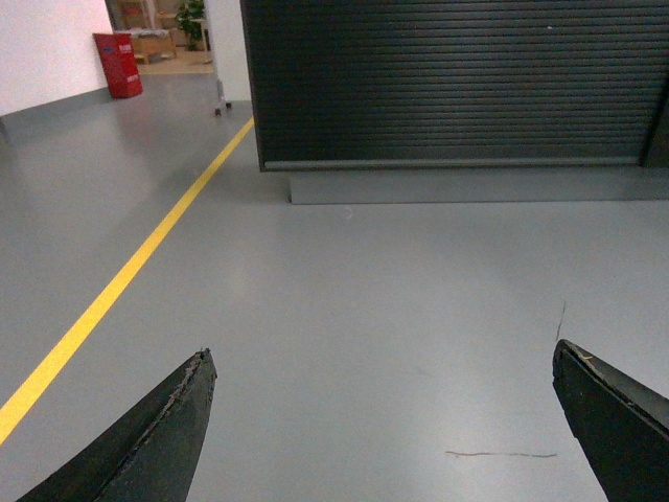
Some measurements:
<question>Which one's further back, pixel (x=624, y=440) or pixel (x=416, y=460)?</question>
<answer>pixel (x=416, y=460)</answer>
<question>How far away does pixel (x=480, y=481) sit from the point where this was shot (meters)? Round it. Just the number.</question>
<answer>0.66</answer>
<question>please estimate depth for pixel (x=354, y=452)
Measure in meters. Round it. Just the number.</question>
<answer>0.71</answer>
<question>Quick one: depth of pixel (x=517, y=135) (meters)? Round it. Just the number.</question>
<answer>1.40</answer>
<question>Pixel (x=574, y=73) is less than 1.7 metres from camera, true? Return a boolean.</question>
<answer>true</answer>
